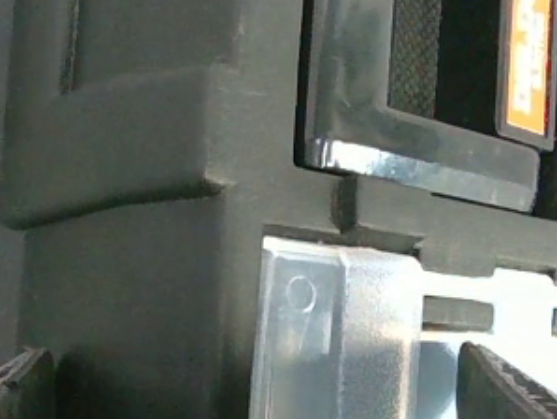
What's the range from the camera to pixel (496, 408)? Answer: Close to 4.7 in.
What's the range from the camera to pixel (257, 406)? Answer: Close to 4.7 in.
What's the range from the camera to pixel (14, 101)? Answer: Close to 6.5 in.
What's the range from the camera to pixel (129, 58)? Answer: Close to 5.5 in.
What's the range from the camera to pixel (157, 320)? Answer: Close to 4.9 in.
